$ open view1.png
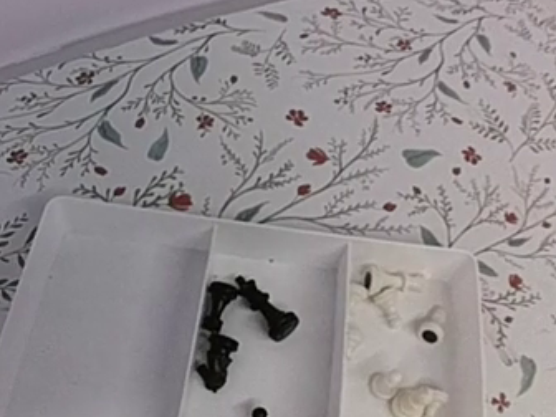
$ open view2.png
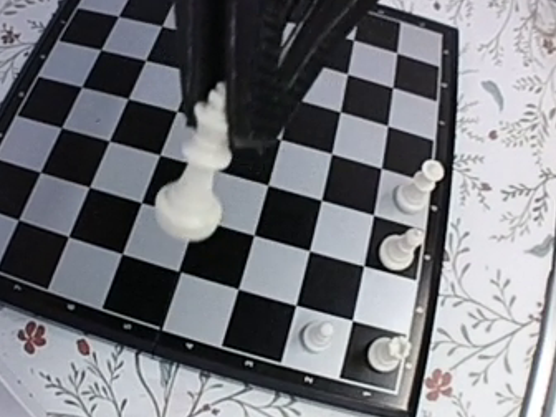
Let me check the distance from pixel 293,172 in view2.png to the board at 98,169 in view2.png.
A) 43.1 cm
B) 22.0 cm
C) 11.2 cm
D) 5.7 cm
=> C) 11.2 cm
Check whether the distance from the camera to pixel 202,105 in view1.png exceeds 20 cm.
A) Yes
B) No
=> A) Yes
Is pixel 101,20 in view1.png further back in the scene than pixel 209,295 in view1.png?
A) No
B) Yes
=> B) Yes
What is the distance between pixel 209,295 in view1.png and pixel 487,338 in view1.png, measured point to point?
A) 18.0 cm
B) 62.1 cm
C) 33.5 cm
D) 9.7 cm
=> A) 18.0 cm
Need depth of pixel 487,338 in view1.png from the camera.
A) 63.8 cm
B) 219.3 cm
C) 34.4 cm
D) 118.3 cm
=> C) 34.4 cm
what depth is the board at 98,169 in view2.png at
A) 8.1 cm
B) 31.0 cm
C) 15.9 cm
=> B) 31.0 cm
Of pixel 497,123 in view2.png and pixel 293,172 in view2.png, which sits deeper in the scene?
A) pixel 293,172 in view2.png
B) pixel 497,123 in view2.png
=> B) pixel 497,123 in view2.png
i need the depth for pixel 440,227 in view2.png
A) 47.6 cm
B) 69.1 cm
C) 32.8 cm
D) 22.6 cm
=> C) 32.8 cm
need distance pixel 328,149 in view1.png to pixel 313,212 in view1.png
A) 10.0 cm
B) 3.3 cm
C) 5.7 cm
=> C) 5.7 cm
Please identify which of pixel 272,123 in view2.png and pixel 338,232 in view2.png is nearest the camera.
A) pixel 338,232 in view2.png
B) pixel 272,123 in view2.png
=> B) pixel 272,123 in view2.png
